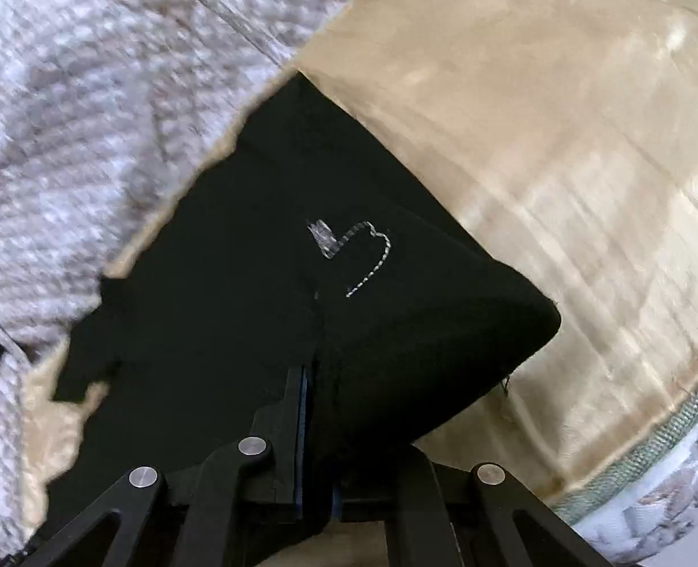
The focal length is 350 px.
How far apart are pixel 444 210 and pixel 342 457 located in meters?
0.100

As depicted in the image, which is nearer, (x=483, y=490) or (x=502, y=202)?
(x=483, y=490)

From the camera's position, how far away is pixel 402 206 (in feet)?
0.454

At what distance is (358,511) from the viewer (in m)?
0.063

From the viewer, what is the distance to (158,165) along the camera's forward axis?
0.428m

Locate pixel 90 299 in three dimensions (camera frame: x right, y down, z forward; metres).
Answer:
(-0.457, 0.028, 0.499)

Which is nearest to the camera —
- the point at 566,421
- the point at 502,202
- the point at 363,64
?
the point at 566,421

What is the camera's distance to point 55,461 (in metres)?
0.329

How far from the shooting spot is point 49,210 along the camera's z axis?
408 millimetres

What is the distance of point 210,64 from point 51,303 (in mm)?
506

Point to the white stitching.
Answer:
(384, 253)

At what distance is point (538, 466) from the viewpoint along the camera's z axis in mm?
84

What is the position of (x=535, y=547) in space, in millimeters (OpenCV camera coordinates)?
(41, 54, 49)

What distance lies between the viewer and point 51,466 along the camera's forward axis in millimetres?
327

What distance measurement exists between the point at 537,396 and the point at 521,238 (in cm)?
5.4

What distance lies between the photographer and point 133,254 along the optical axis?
15.84 inches

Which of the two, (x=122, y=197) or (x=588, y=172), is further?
(x=122, y=197)

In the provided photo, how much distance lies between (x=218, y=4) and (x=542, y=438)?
522mm
